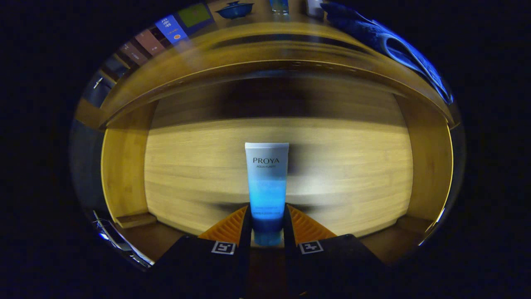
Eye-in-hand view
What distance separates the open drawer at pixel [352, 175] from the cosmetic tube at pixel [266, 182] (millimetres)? 95 millimetres or so.
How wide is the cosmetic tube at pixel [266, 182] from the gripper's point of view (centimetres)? That'd be about 3.1 centimetres.
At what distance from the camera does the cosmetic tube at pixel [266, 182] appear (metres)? Maybe 0.105 metres.
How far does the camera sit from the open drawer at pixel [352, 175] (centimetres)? Approximately 12.6 centimetres.
